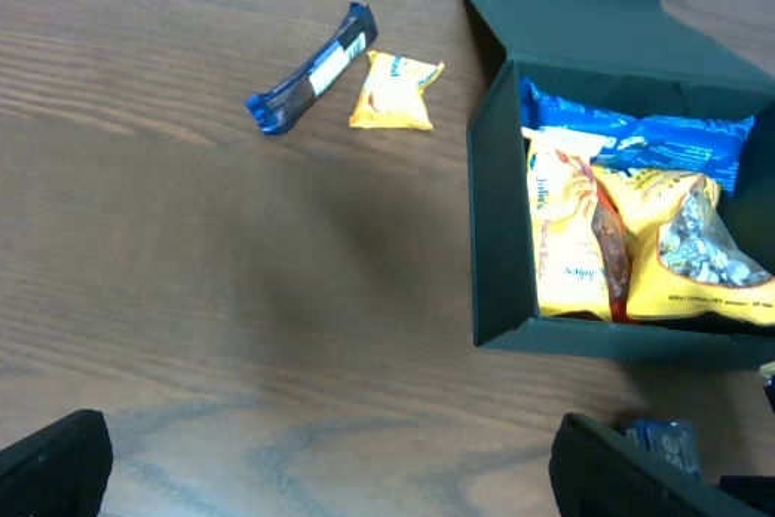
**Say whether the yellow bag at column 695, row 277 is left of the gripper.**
no

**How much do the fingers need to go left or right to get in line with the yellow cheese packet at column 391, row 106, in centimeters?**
Looks like 4.8 cm to the right.

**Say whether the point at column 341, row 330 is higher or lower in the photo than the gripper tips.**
In the photo, the point at column 341, row 330 appears higher than the gripper tips.

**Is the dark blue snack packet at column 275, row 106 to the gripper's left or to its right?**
My answer: left.

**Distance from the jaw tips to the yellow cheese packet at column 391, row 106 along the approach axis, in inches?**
Something like 12.2 in.

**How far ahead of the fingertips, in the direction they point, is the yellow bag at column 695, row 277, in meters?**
Approximately 0.197 m.

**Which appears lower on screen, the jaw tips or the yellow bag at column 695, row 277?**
The jaw tips are lower in the frame.

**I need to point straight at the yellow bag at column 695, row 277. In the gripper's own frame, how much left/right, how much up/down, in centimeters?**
Go 23.2 cm to the right and 6.5 cm down.

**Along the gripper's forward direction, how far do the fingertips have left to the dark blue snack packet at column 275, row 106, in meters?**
Roughly 0.299 m.

